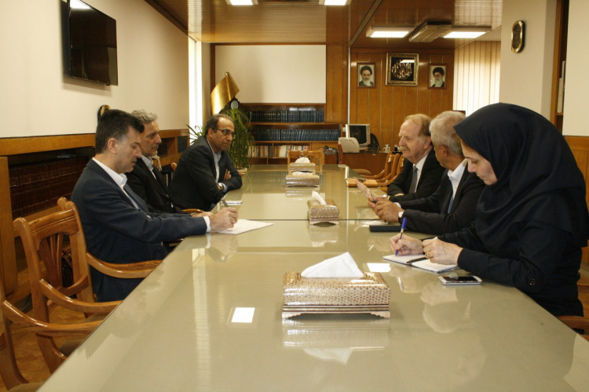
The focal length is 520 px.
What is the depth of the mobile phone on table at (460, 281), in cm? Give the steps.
Edge pixels: (439, 280), (482, 280)
Actual size ≈ 13.1 cm
Apparent size = 482 - 439 = 43 px
Depth = focal length · actual size / apparent size = 520 · 13.1 / 43 = 158.4 cm
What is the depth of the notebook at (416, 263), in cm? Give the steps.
Edge pixels: (383, 257), (457, 268)
Actual size ≈ 26.2 cm
Apparent size = √((457 - 383)² + (268 - 257)²) = 75 px
Depth = focal length · actual size / apparent size = 520 · 26.2 / 75 = 181.7 cm
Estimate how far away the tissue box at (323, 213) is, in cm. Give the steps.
Edge pixels: (307, 212), (339, 212)
Actual size ≈ 16.5 cm
Apparent size = 339 - 307 = 32 px
Depth = focal length · actual size / apparent size = 520 · 16.5 / 32 = 268.1 cm
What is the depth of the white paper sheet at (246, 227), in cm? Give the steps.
Edge pixels: (213, 231), (271, 224)
Actual size ≈ 28.9 cm
Apparent size = √((271 - 213)² + (231 - 224)²) = 58 px
Depth = focal length · actual size / apparent size = 520 · 28.9 / 58 = 259.1 cm
